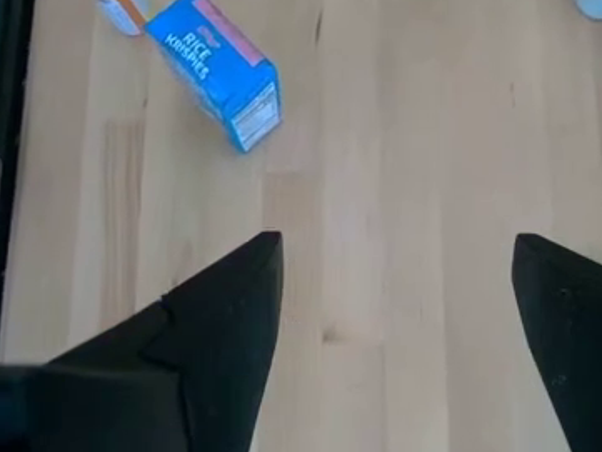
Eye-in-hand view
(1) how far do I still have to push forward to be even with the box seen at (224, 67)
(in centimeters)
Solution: 21.7
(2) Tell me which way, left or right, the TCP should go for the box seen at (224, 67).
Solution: left
